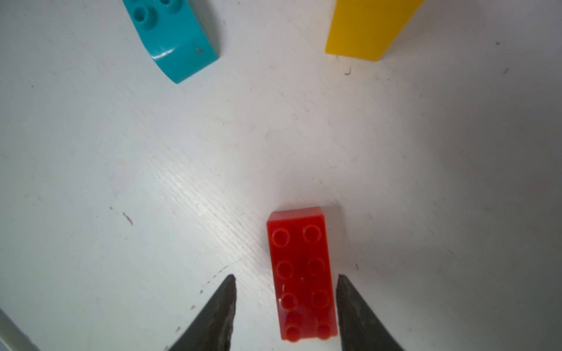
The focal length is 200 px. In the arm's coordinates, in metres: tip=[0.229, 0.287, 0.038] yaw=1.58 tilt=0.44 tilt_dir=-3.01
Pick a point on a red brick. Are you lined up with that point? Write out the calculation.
Red brick: pixel (301, 273)
Where the gripper would land: (283, 280)
Offset right in the picture ≈ 0.009 m
Offset up in the picture ≈ 0.003 m
Picture right, in the arm's axes = (cos(yaw), sin(yaw)) = (cos(1.58), sin(1.58)) = (-0.009, 1.000)
Picture up, in the arm's axes = (-sin(yaw), cos(yaw)) = (-1.000, -0.009)
Move = offset right × picture right + offset up × picture up = 0.009 × (-0.009, 1.000) + 0.003 × (-1.000, -0.009) = (-0.003, 0.009) m
Goal = tip + move = (0.229, 0.287) + (-0.003, 0.009) = (0.226, 0.296) m
Distance to move = √((-0.003)² + 0.009²) = 0.009 m
Lined up (within 0.02 m)? 0.009 < 0.02, so yes
